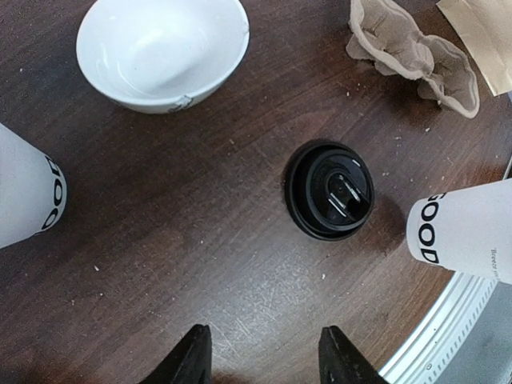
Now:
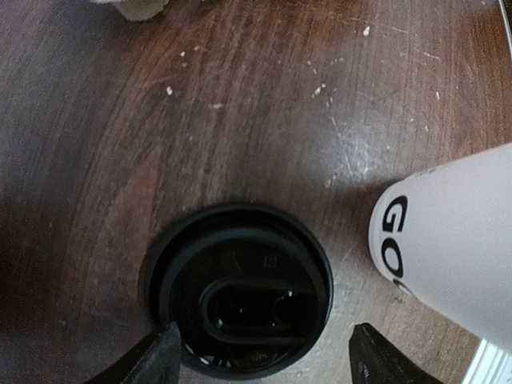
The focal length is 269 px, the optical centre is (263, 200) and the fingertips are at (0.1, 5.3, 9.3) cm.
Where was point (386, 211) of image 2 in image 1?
[422, 210]
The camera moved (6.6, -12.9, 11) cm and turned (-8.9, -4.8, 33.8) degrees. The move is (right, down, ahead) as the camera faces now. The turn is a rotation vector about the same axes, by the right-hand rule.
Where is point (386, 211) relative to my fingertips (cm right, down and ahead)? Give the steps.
In image 1: (422, 210)
Lens distortion: too large to triangulate
Depth: about 11.9 cm
Right of the camera: about 5.8 cm
Down from the camera: about 0.5 cm
From the fingertips = (right, down, depth) - fingertips = (5.8, 0.5, 11.9) - (0.1, 5.3, 9.3) = (5.7, -4.8, 2.6) cm
Between the fingers? no
